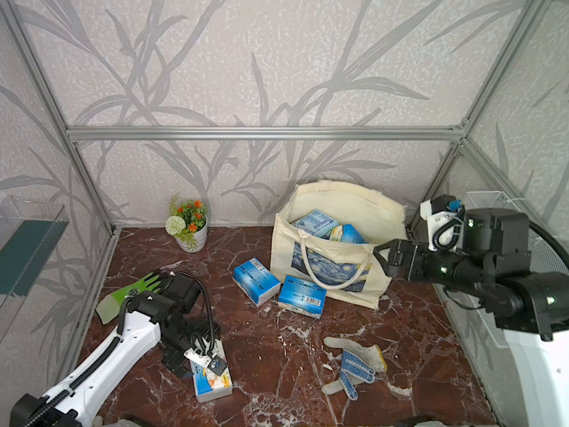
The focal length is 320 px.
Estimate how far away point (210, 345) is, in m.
0.65
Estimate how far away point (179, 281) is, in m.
0.66
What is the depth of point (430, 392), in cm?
84.9
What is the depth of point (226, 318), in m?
0.98
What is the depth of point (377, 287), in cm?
94.3
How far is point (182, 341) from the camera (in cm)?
66.3
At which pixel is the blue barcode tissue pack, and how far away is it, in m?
(251, 277), 0.993 m
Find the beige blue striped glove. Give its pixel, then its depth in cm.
(358, 364), 86.0 cm
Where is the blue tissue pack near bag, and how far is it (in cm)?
(305, 297), 94.6 cm
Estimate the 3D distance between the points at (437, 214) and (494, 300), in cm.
17.7
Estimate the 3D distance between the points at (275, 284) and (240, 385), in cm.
31.1
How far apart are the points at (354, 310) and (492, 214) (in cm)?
62.9
